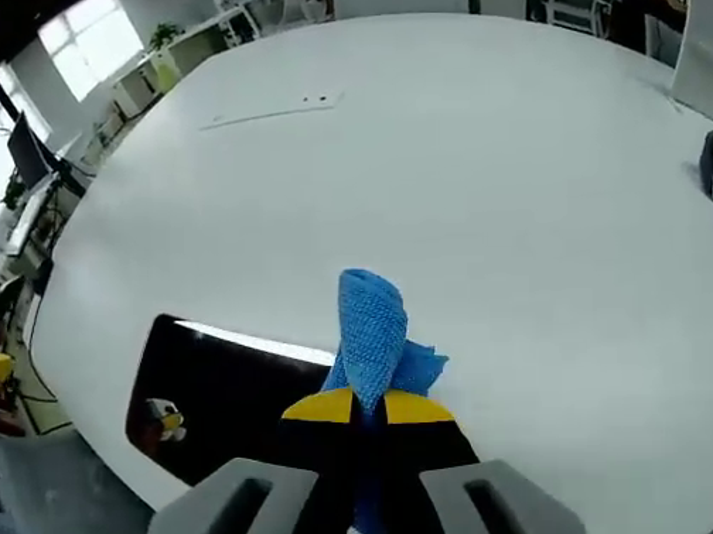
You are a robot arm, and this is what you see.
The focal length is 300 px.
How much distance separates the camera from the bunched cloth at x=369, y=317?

About 11.1 centimetres from the camera.

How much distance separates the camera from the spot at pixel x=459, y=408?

About 18.9 centimetres from the camera.

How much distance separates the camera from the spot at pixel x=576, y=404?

About 16.5 centimetres from the camera.

